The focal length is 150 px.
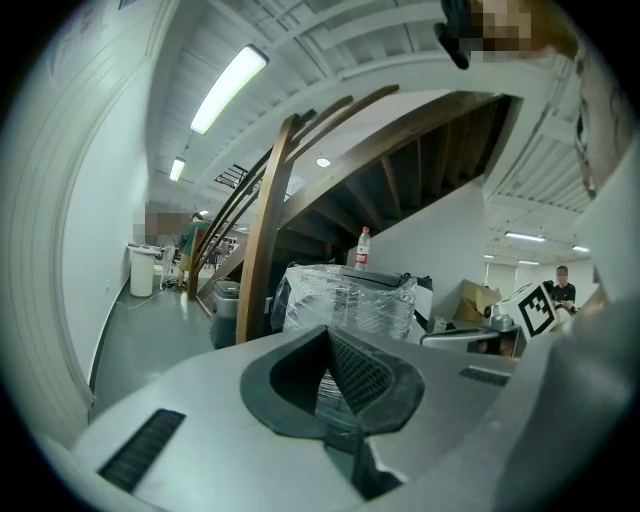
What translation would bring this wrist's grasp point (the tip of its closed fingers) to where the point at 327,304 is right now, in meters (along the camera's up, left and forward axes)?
(-0.173, -0.013, 0.550)

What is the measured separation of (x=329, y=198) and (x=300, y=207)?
0.287 m

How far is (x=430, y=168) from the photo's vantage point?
3.640 ft

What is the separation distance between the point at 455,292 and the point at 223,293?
2473 millimetres

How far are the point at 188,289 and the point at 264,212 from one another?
96.32 inches

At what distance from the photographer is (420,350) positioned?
0.199 ft

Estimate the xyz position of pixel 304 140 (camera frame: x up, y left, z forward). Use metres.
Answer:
(0.902, 0.146, 1.023)

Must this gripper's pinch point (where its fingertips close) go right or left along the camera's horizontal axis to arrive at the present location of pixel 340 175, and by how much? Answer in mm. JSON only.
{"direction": "right", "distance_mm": 104}

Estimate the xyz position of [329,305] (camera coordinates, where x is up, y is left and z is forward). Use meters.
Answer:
(-0.230, -0.030, 0.656)

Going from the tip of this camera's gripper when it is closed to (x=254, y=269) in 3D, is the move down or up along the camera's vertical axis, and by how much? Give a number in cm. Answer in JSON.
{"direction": "down", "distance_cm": 5.1}

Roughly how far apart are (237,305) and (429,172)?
7.062 ft

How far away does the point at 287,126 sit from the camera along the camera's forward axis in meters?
1.093

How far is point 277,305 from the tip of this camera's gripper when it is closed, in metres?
0.876

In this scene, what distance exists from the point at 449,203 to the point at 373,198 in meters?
1.107

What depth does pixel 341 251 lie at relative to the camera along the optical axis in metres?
2.187

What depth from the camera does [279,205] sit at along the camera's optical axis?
3.614 feet

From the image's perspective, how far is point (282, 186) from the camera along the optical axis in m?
1.098

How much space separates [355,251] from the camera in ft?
7.184

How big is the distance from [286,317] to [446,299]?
1.815 m

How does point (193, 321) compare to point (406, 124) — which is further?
point (193, 321)

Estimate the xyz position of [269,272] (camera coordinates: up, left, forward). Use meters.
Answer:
(-0.136, 0.401, 1.094)

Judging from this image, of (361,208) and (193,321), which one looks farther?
(193,321)

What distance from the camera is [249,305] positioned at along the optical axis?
0.978m

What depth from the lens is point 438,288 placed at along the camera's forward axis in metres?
1.533

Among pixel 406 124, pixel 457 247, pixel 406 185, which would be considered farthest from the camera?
pixel 457 247

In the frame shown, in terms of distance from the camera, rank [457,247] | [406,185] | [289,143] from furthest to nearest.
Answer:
1. [457,247]
2. [406,185]
3. [289,143]

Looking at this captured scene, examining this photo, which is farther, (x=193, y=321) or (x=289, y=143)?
(x=193, y=321)
